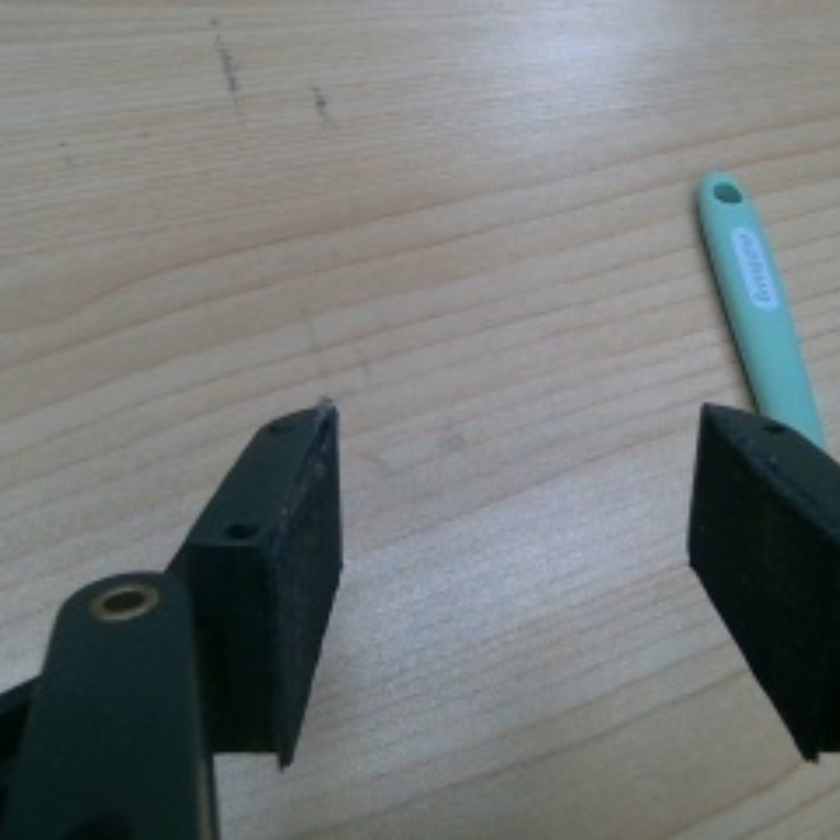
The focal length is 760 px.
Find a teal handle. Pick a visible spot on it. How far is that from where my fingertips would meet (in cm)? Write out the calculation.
Where the fingertips would meet: pixel (507, 463), depth ≈ 11.2 cm
Teal handle: pixel (743, 264), depth ≈ 17.7 cm
Forward = object depth − fingertip depth = 17.7 − 11.2 = 6.5 cm
Right of the fingertips ≈ 6.2 cm
Down from the fingertips ≈ -4.3 cm
Distance = √(forward² + right² + down²) = √(6.5² + 6.2² + (-4.3)²) = 10.0 cm
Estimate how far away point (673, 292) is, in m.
0.18
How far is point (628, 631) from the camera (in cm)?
14.1
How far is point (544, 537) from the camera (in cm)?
14.8
